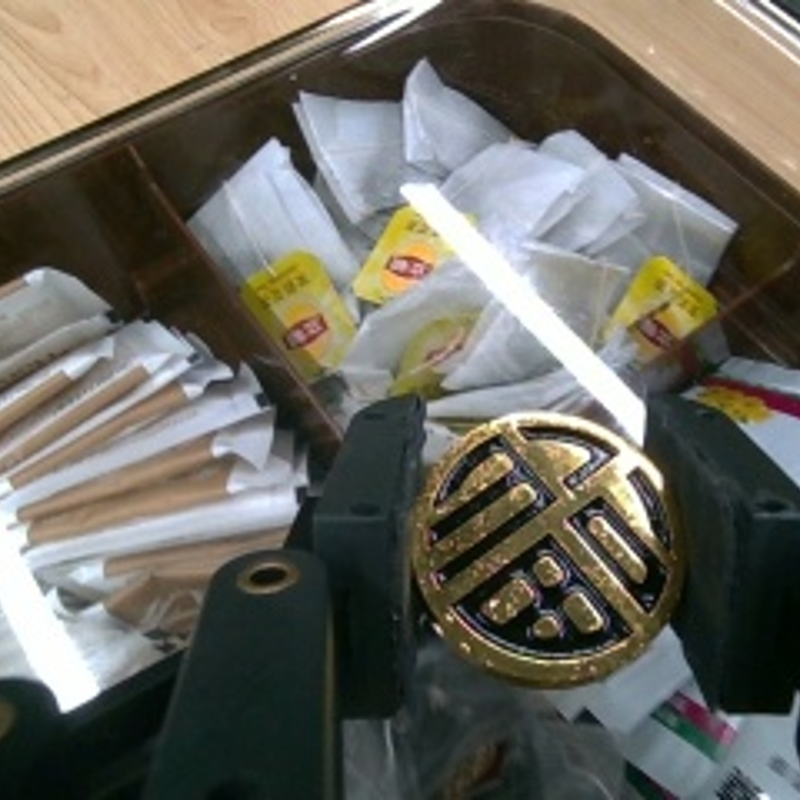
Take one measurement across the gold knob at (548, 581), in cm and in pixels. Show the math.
Physical size ≈ 3.2 cm
Edges: (548, 415), (548, 685)
Apparent size = 685 - 415 = 270 px
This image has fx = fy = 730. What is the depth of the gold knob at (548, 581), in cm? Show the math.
Distance = focal length * physical size / apparent size = 730 * 3.2 / 270 = 8.7 cm
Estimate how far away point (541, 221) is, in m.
0.191
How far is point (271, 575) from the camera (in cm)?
6.9
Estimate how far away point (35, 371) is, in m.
0.179
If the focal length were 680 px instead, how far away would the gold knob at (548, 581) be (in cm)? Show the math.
Distance = focal length * physical size / apparent size = 680 * 3.2 / 270 = 8.1 cm
